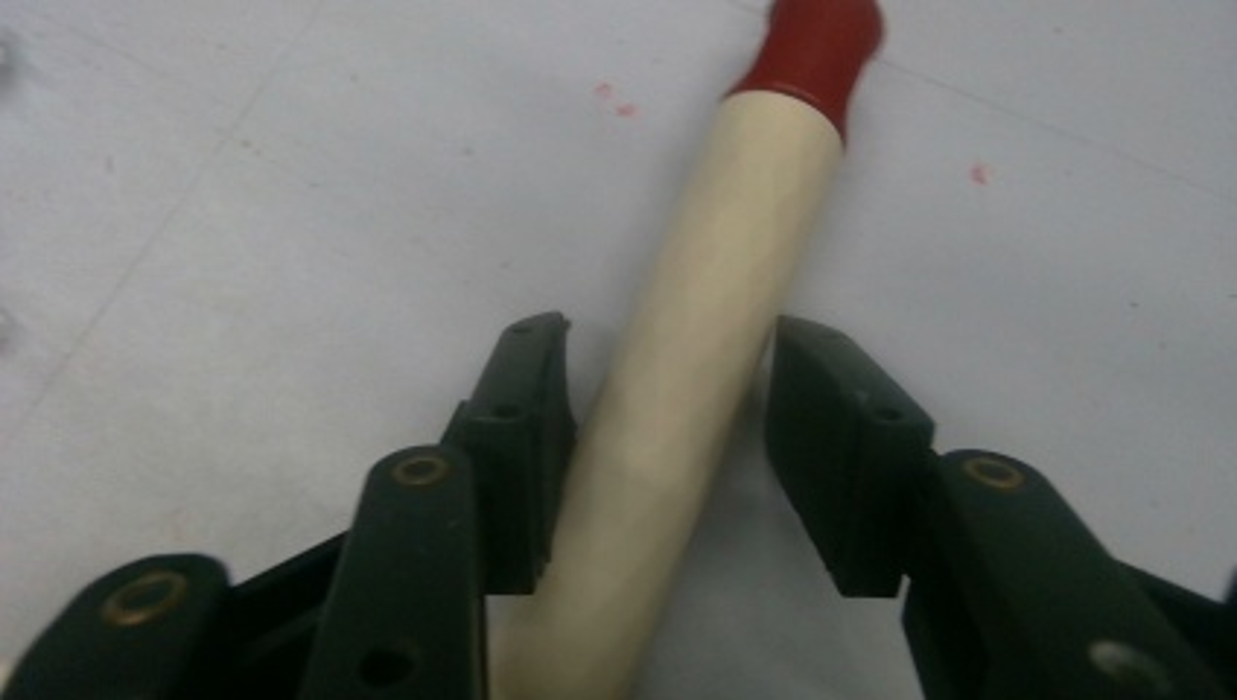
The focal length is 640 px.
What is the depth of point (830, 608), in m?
0.103
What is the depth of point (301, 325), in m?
0.111
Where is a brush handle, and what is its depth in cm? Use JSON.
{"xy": [701, 336], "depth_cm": 9.0}
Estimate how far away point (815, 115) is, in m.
0.107
